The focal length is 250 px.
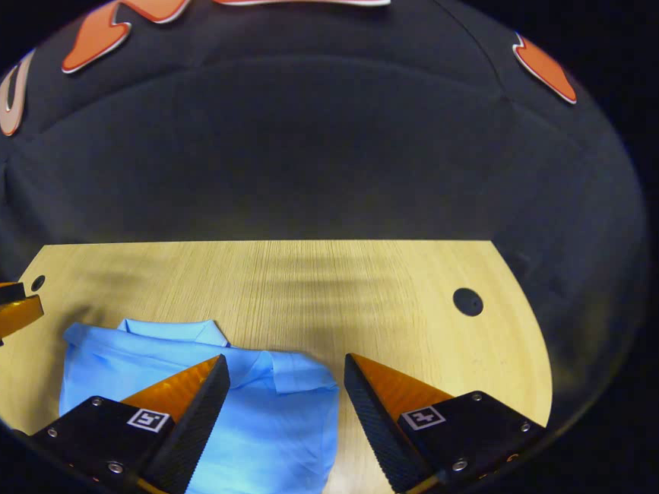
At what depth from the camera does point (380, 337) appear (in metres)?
0.25

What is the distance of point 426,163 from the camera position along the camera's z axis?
0.25m

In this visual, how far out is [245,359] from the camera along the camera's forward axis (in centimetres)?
20.8

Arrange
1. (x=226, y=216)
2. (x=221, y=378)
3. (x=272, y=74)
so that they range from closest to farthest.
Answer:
(x=221, y=378) < (x=272, y=74) < (x=226, y=216)

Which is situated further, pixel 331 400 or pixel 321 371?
pixel 321 371

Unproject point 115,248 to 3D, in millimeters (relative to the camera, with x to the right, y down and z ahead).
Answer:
(-388, -2, 321)

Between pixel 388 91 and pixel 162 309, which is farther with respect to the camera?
pixel 162 309

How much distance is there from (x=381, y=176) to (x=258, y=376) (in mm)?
275

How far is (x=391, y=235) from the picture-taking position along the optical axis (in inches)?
14.48

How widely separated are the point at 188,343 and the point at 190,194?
20.7cm

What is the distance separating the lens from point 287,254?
342mm

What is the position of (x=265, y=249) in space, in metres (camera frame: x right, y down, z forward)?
(-0.093, 0.004, 0.347)

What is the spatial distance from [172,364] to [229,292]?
4.90 inches

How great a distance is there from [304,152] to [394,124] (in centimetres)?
10.0

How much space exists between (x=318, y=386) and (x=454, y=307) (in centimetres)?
20.4

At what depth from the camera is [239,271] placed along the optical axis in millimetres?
310

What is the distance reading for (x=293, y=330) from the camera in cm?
24.8

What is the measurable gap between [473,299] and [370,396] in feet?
0.89

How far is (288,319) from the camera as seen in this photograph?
0.26 m

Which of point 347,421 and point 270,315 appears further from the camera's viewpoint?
point 270,315

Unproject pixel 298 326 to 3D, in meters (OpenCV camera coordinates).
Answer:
(-0.032, 0.099, 0.253)

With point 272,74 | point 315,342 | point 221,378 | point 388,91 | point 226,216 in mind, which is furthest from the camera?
point 226,216

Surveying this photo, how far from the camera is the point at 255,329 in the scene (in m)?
0.24
